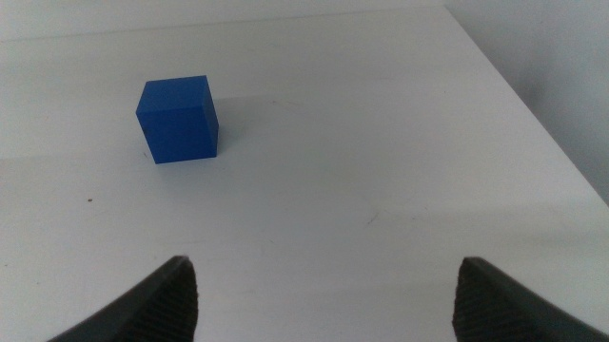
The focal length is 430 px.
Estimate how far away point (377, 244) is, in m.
0.289
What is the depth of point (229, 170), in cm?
35.7
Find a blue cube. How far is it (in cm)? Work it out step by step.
Pixel: (176, 110)
Edge pixels: (172, 79), (182, 159)
Size in the image = √((182 - 172)² + (159 - 79)²) = 81 px
Actual size ≈ 6.9 cm
Depth = focal length × actual size / size in the image = 430 × 6.9 / 81 = 36.6 cm
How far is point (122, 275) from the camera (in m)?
0.282
